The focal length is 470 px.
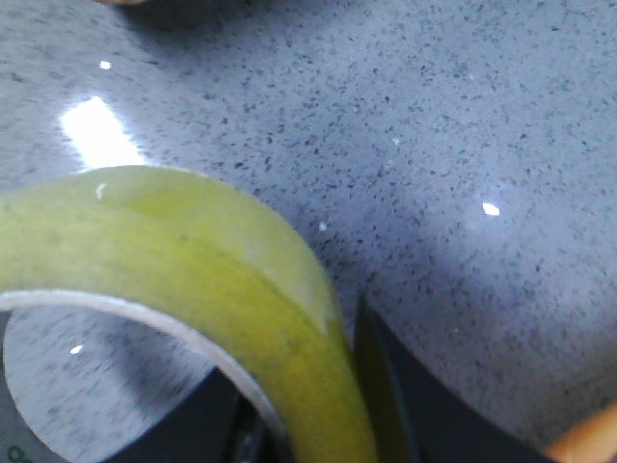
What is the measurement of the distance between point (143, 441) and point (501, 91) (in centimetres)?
21.6

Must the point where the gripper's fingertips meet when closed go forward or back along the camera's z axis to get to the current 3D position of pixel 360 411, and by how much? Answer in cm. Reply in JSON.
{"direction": "back", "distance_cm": 2.9}

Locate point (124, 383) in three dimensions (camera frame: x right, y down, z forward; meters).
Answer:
(-0.078, 0.071, 0.207)

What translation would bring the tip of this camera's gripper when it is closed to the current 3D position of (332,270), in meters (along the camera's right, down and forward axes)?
(0.009, -0.009, 0.099)

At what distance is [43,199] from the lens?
0.268 ft

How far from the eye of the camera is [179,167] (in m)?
0.211

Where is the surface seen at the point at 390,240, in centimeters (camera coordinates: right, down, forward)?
(3.9, 0.9, 21.8)

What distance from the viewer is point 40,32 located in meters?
0.209

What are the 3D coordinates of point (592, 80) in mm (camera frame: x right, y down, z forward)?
(137, -67, 229)

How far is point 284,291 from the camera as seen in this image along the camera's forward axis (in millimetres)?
88

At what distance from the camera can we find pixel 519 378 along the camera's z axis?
0.221m

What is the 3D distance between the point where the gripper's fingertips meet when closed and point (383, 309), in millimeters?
106

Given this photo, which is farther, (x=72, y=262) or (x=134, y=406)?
(x=134, y=406)

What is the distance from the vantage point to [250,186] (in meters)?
0.214

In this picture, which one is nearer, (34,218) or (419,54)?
(34,218)

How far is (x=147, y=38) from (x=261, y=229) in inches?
5.88

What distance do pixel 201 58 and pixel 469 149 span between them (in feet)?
0.428

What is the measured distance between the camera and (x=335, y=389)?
0.283 ft

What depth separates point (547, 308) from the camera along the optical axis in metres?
0.223

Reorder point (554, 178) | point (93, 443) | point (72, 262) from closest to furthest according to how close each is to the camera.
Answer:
point (72, 262) < point (93, 443) < point (554, 178)

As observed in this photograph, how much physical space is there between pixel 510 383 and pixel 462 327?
1.33 inches

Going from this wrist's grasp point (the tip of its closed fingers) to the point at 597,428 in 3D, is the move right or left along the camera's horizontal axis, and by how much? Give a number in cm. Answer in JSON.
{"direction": "right", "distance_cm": 10.4}

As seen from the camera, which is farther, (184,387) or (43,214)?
(184,387)

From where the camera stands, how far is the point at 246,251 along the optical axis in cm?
8.8

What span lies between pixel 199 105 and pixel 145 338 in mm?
105

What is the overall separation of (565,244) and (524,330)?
4.5 centimetres

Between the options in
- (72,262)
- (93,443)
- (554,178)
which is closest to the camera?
(72,262)
